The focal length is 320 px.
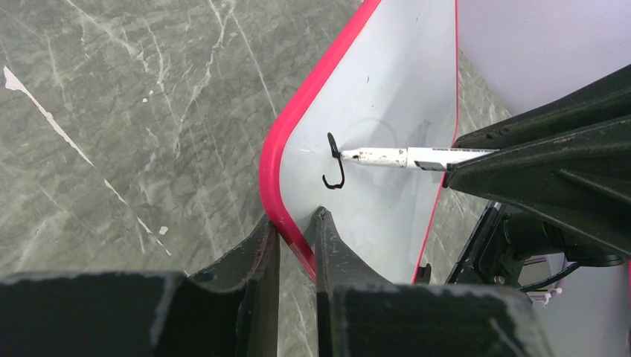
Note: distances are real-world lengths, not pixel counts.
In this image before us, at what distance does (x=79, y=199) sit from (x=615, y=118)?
0.316 metres

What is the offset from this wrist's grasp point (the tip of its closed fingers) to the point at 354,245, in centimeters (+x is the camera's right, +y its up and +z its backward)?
(3.0, -2.1, -4.1)

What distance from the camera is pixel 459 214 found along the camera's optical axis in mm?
445

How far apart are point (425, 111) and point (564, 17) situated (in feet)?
1.449

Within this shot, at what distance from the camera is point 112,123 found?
27.4 centimetres

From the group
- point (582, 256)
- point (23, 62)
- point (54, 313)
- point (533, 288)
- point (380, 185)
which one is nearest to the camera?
point (54, 313)

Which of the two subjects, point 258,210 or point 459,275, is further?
point 459,275

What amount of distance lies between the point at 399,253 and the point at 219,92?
23.9 centimetres

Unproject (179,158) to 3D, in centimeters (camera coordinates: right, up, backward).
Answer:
(-12.3, 2.0, -29.1)

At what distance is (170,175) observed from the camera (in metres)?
0.282

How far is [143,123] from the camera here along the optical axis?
286 millimetres

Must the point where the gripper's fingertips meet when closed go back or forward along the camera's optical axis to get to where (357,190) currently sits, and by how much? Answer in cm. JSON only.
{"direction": "forward", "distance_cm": 3.1}

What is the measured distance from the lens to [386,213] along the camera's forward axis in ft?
0.767

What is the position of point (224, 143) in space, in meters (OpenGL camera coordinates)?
(-0.089, 0.037, -0.316)

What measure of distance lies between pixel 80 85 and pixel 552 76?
704 mm

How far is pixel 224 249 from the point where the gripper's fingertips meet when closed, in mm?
160

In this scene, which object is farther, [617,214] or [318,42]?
[318,42]

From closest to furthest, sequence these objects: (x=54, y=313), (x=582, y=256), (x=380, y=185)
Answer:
(x=54, y=313) → (x=380, y=185) → (x=582, y=256)

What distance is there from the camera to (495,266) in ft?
1.411

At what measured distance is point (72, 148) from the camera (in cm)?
25.4

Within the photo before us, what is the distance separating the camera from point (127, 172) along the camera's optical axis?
0.267 meters

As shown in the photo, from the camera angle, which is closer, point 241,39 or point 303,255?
point 303,255

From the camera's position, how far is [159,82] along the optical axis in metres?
0.305

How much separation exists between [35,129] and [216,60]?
17.1cm

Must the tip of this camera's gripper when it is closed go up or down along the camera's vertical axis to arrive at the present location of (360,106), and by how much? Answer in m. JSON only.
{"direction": "up", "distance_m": 0.056}

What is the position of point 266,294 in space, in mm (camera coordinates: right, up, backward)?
(-12, -30, -84)

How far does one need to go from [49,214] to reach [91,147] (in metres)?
0.060
